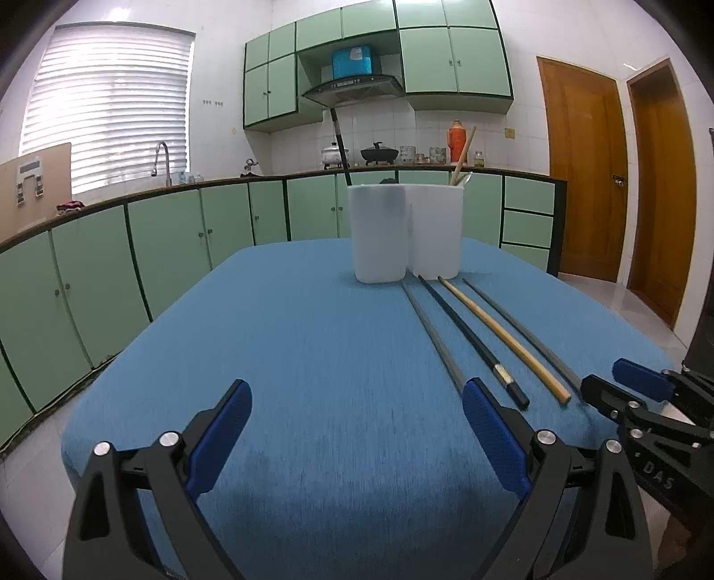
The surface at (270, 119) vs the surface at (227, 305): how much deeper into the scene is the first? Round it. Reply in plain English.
Close to 163cm.
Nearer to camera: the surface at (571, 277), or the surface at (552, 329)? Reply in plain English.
The surface at (552, 329), it seems.
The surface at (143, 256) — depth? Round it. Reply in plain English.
About 105cm from the camera.
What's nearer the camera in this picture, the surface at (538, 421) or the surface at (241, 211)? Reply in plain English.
The surface at (538, 421) is the nearer one.
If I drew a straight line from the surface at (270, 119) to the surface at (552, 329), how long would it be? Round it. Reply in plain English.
Just about 257cm.
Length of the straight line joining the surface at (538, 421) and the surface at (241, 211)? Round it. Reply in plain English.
Estimated: 190cm.
